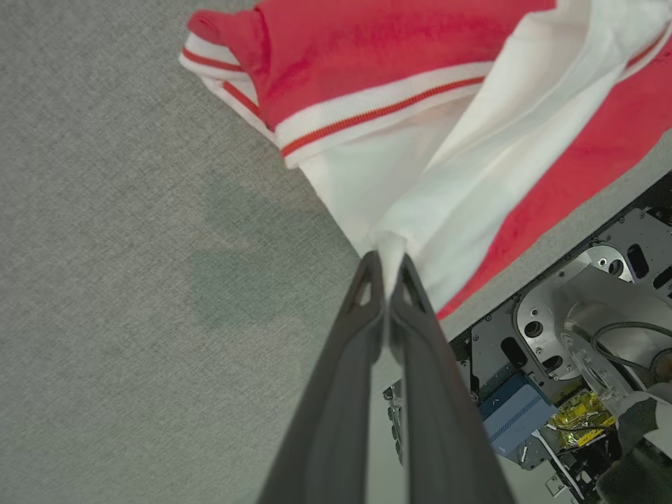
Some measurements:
(1) Say which is more distant from the camera: the point at (x=241, y=209) or the garment at (x=384, y=42). Use a full sentence.
Solution: Comparing the garment at (x=384, y=42) and the point at (x=241, y=209), the more distant object is the point at (x=241, y=209).
(2) i need the depth for the point at (x=57, y=223)
Give it in millimeters. A rough figure will do. Use a full sentence.
Solution: The camera is separated from the point at (x=57, y=223) by 170 millimeters.
(3) At what distance from the camera does the point at (x=122, y=176) appear (millimeters)? A rough figure will do. Tell me briefly.
Solution: The depth at the point at (x=122, y=176) is 164 millimeters.
(4) How do the point at (x=292, y=215) and the point at (x=20, y=435) compare, which is closer to the camera? Use a full sentence.
Solution: Depth-wise, of the point at (x=292, y=215) and the point at (x=20, y=435), the nearer is the point at (x=292, y=215).
